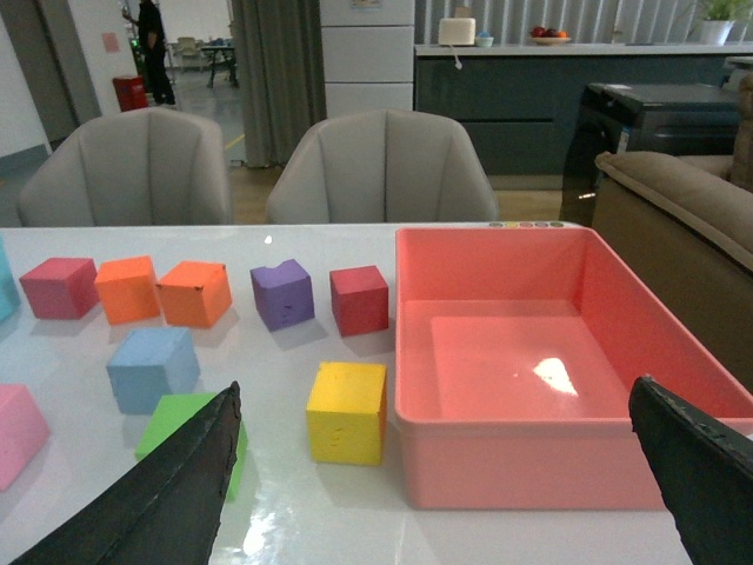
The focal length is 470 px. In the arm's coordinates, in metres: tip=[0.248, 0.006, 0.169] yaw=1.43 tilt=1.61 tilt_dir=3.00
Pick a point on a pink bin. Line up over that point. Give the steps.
Pink bin: at (518, 472)
Spot straight below the gripper: below the image
Offset right in the image ~ 0.085 m
Offset up in the image ~ 0.156 m
Image right, in the arm's axes = (cos(yaw), sin(yaw)) = (cos(1.43), sin(1.43)) = (0.140, 0.990)
Image up, in the arm's axes = (-sin(yaw), cos(yaw)) = (-0.990, 0.140)
Move = offset right * image right + offset up * image up = 0.085 * (0.140, 0.990) + 0.156 * (-0.990, 0.140) = (-0.143, 0.106) m
Target = tip + move = (0.248, 0.006) + (-0.143, 0.106) = (0.105, 0.112) m
Length of the move = sqrt((-0.143)**2 + 0.106**2) = 0.178 m
Lined up to begin with (within 0.02 m)? 0.178 >= 0.02, so no
